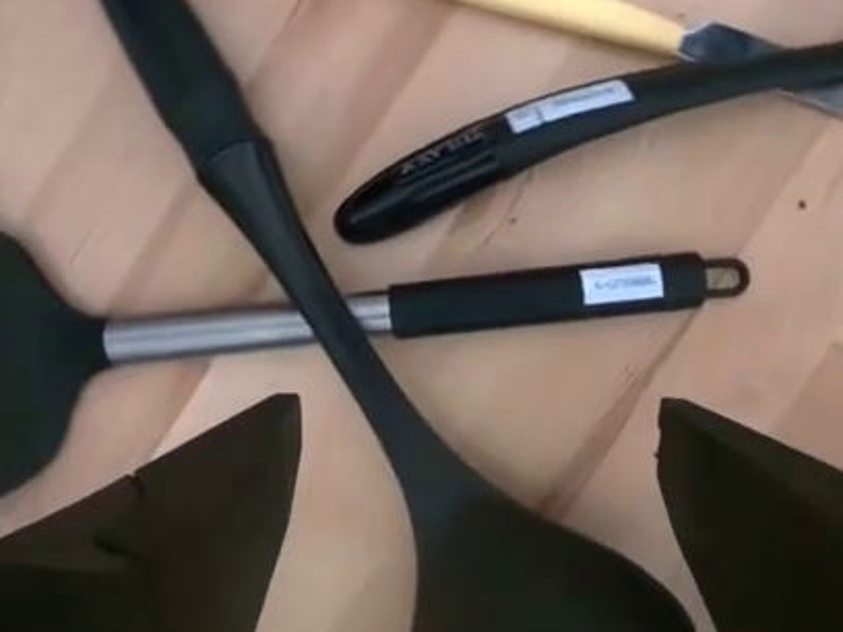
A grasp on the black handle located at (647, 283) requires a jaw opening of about 18 millimeters.
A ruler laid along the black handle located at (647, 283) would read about 127 millimeters.
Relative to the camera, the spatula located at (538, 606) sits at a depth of 219 millimeters.
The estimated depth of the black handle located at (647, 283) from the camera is 226 millimeters.
